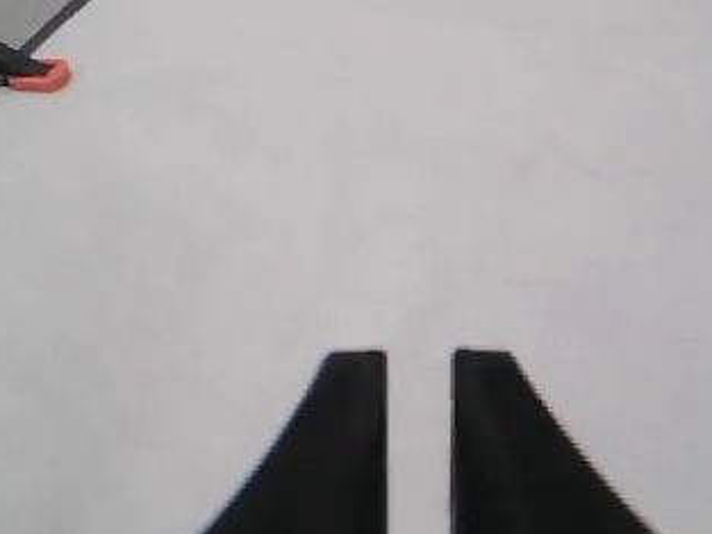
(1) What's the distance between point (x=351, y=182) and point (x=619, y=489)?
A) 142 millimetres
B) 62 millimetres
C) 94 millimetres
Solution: A) 142 millimetres
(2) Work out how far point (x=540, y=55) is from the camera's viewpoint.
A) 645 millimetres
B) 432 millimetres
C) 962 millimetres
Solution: B) 432 millimetres
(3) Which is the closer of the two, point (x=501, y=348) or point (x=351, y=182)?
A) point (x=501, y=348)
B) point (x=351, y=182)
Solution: A) point (x=501, y=348)
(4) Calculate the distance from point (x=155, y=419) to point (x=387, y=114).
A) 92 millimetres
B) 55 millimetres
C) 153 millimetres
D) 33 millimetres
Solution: C) 153 millimetres
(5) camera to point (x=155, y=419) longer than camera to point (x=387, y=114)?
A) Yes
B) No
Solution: B) No
